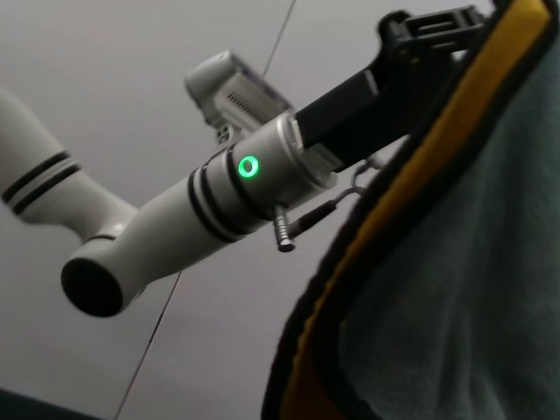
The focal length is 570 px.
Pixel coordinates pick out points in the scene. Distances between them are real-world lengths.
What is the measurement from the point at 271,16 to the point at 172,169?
0.26m

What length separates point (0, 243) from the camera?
0.64m

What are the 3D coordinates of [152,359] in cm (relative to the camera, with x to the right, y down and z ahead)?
(-15.9, 18.6, 71.3)

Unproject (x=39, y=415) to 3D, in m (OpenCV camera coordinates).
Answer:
(-0.265, 0.226, 0.634)

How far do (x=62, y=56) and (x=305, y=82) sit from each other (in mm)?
322

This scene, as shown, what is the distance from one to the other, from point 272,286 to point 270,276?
0.049 feet

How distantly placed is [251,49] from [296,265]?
304 millimetres

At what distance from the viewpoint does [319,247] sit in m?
0.82

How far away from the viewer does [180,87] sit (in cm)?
73.5

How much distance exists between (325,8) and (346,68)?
0.298 feet

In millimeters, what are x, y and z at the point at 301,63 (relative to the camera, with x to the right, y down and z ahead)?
(31, -208, 810)

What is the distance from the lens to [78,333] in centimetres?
67.5

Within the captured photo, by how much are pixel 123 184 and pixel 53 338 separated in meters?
0.20

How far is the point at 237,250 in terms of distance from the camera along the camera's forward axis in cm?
76.3

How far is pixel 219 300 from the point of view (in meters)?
0.75

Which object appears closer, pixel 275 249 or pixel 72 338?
pixel 72 338

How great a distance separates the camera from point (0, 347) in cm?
63.8

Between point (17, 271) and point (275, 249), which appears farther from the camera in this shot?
point (275, 249)

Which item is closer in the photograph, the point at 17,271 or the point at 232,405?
the point at 17,271

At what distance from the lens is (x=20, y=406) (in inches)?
24.87

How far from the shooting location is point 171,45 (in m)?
0.73
